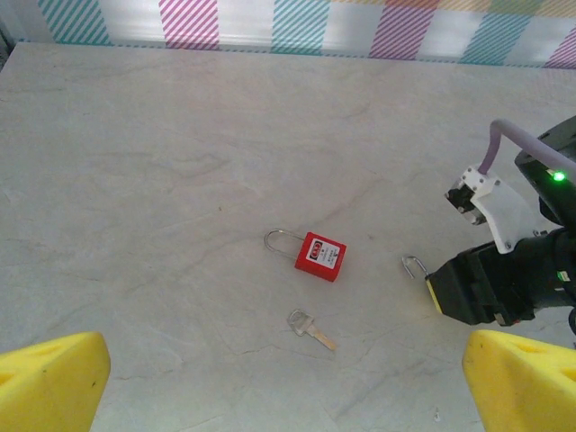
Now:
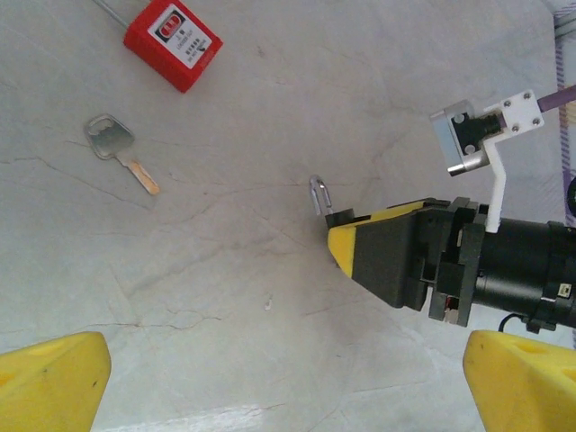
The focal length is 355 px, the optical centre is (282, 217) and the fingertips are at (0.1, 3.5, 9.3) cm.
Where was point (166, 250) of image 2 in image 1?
[350, 385]
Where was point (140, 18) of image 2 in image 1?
[301, 252]
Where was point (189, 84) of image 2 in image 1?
[334, 276]
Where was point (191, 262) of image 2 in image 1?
[368, 391]
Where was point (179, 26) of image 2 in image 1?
[320, 248]
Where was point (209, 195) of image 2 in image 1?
[366, 341]
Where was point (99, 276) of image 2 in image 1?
[316, 409]
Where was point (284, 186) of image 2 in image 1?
[418, 321]
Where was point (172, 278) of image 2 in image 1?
[359, 405]
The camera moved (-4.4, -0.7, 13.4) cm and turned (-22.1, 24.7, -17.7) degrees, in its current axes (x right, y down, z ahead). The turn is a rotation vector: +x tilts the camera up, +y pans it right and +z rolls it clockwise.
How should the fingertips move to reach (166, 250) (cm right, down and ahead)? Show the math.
Match in image 1: (350, 385)
Lens distortion: small, but the point shifts too little to triangulate reliably
Depth by eye ≈ 21.4 cm
Right of the camera = (x - centre x) * depth / focal length = (166 - 282) * 21.4 / 355 = -7.0 cm
Down from the camera = (y - centre y) * depth / focal length = (250 - 217) * 21.4 / 355 = 2.0 cm
From the fingertips = (right, down, depth) - fingertips = (-7.0, 2.0, 21.4) - (0.1, 3.5, 9.3) = (-7.1, -1.5, 12.1) cm
Between the fingers? no
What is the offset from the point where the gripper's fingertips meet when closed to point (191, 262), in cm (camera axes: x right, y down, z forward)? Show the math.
Match in image 1: (368, 391)
Lens distortion: small, but the point shifts too little to triangulate reliably
Depth by eye ≈ 22.2 cm
Right of the camera = (x - centre x) * depth / focal length = (191 - 282) * 22.2 / 355 = -5.7 cm
Down from the camera = (y - centre y) * depth / focal length = (262 - 217) * 22.2 / 355 = 2.8 cm
From the fingertips = (right, down, depth) - fingertips = (-5.7, 2.8, 22.2) - (0.1, 3.5, 9.3) = (-5.8, -0.7, 12.9) cm
Between the fingers? no
